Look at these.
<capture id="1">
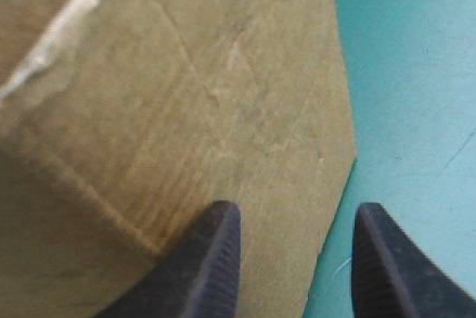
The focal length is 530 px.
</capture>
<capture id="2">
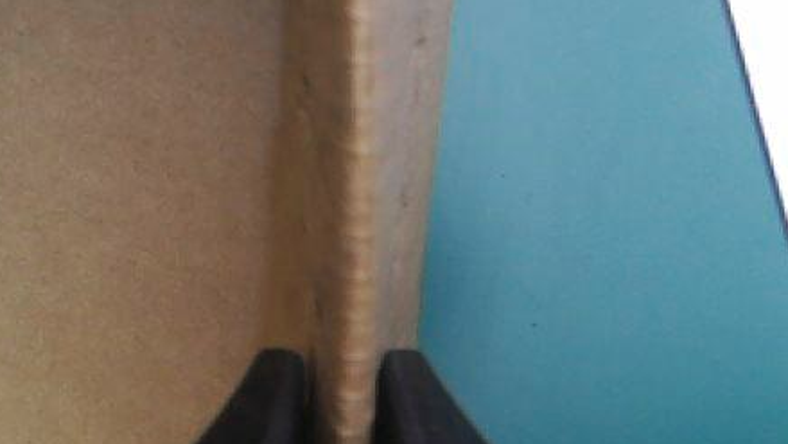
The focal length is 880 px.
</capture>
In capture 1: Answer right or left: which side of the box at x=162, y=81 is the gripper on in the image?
right
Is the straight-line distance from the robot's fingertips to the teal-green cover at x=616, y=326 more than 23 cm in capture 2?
no
